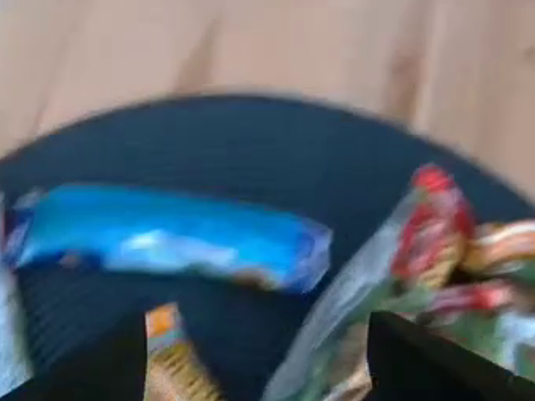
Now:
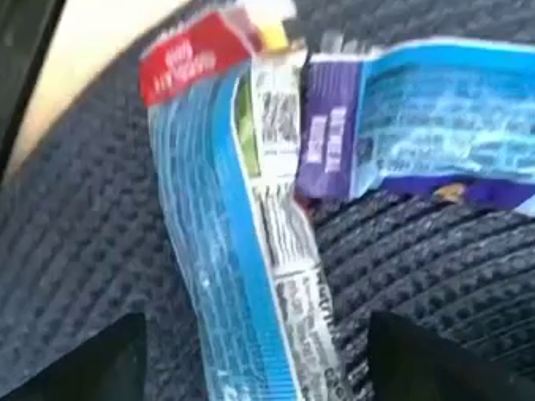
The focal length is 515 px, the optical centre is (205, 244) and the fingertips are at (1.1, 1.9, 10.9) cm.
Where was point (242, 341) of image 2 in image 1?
out of view
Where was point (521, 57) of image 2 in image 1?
[96, 191]
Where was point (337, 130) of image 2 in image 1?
[21, 235]
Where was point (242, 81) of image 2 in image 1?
out of view
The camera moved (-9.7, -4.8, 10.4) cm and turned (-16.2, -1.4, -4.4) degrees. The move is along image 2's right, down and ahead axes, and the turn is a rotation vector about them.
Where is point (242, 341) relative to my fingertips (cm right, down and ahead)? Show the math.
Match in image 1: out of view, so can't triangulate
Depth ≈ 10.0 cm
Right of the camera = (x - centre x) * depth / focal length = (242 - 205) * 10.0 / 515 = 0.7 cm
Down from the camera = (y - centre y) * depth / focal length = (341 - 244) * 10.0 / 515 = 1.9 cm
Offset = (right, down, depth) - fingertips = (0.7, 1.9, 10.0) - (1.1, 1.9, 10.9) = (-0.4, 0.0, -0.9) cm
Between the fingers? yes
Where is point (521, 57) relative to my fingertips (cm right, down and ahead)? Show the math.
Match in image 1: (96, 191)
Lens distortion: small
Without the rotation = (96, 191) rotated by (16.2, 1.4, 4.4) degrees = (112, 27)
Shift in x = 112 - 521 = -409 px
Pixels from centre = 112 - 205 = -93 px
Depth = (focal length * move right - pixels from centre * move ahead) / shift = (515 * (-9.7) - (-93) * 10.4) / (-409) = (-4995.5 - (-967.2)) / (-409) = -4028.3 / (-409) = 9.8 cm
Right of the camera = (x - centre x) * depth / focal length = (521 - 205) * 9.8 / 515 = 6.0 cm
Down from the camera = (y - centre y) * depth / focal length = (57 - 244) * 9.8 / 515 = -3.6 cm
Offset = (right, down, depth) - fingertips = (6.0, -3.6, 9.8) - (1.1, 1.9, 10.9) = (4.9, -5.5, -1.1) cm
Between the fingers? no
